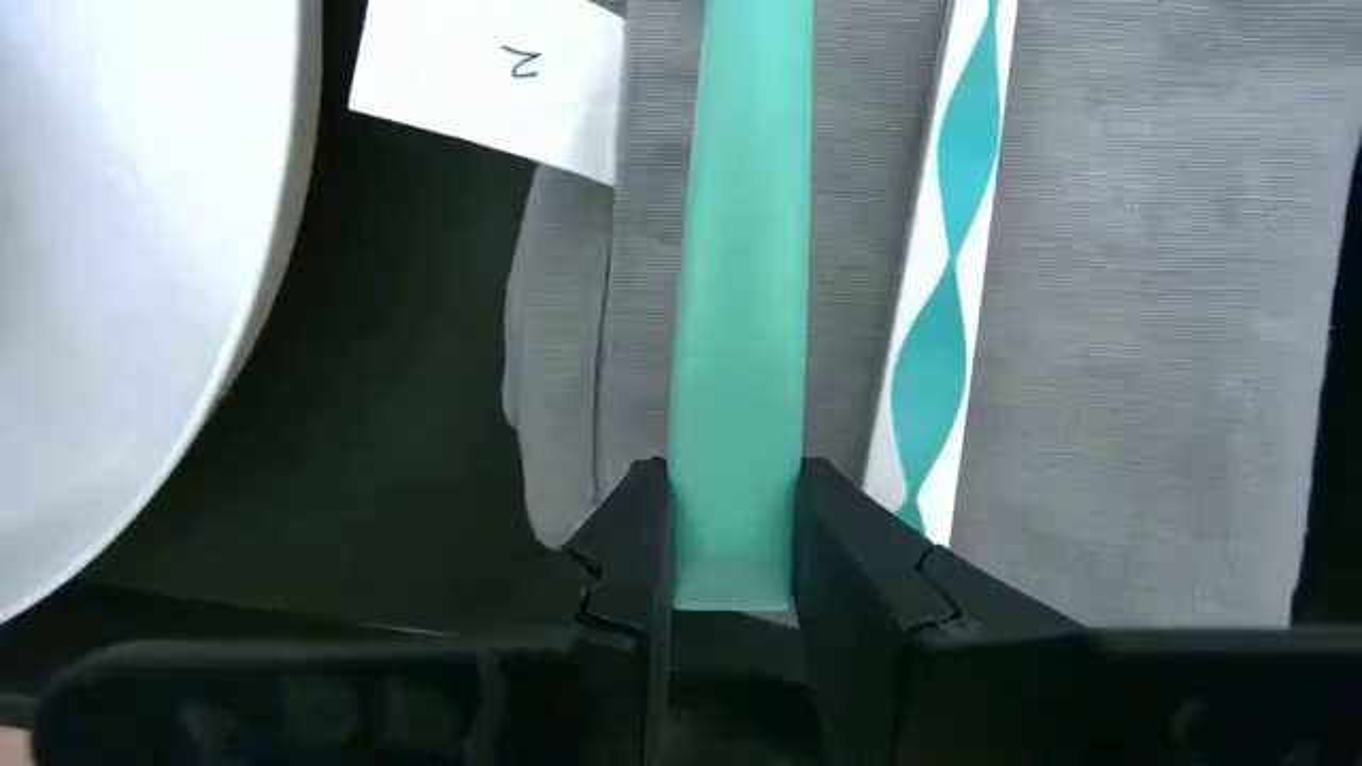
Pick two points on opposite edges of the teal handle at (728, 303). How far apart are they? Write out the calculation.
Real span ≈ 1.8 cm
Edges: (679, 302), (805, 307)
Span in the image = √((805 − 679)² + (307 − 302)²) = 126 px
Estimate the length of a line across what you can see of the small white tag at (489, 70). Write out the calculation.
Real span ≈ 3.8 cm
Edges: (362, 44), (618, 97)
Span in the image = √((618 − 362)² + (97 − 44)²) = 261 px
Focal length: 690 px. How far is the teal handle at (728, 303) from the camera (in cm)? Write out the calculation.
Depth = focal length × real span / span in the image = 690 × 1.8 / 126 = 9.9 cm
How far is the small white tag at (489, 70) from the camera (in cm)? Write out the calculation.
Depth = focal length × real span / span in the image = 690 × 3.8 / 261 = 10.0 cm
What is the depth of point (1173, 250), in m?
0.11
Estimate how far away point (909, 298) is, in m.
0.11
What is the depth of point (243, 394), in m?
0.14
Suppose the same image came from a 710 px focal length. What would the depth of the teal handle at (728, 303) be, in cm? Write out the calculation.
Depth = focal length × real span / span in the image = 710 × 1.8 / 126 = 10.1 cm
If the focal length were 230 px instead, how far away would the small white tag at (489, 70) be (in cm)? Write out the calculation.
Depth = focal length × real span / span in the image = 230 × 3.8 / 261 = 3.3 cm
